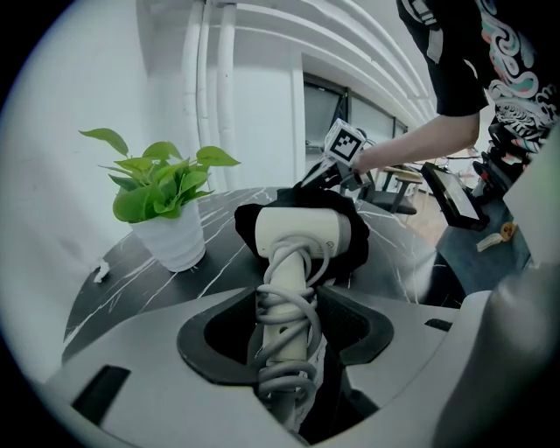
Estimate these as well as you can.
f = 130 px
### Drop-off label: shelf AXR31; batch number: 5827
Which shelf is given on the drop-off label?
Shelf AXR31

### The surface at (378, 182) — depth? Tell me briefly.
The camera sees the surface at (378, 182) at a depth of 1797 mm.

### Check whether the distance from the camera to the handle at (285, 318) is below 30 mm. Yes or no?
No

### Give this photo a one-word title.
Hairdryer

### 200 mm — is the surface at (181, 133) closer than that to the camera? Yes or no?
No

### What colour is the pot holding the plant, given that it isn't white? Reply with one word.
White

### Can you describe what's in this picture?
A gripper is holding a cream hair dryer with its grey cord wrapped around the handle, over a dark marbled table with a potted green plant, while a person in a black patterned shirt reaches in with another device.

